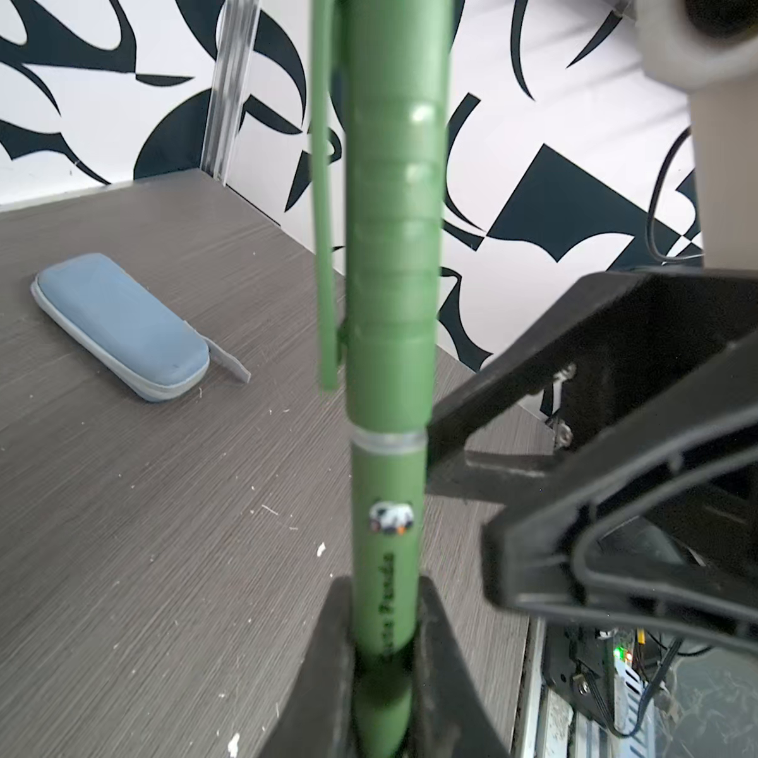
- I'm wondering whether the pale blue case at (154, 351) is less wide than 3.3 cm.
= No
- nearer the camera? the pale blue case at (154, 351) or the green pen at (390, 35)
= green pen
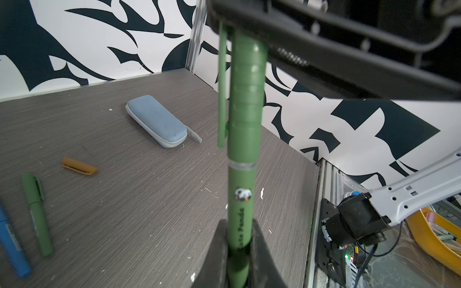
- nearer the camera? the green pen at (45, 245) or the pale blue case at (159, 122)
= green pen
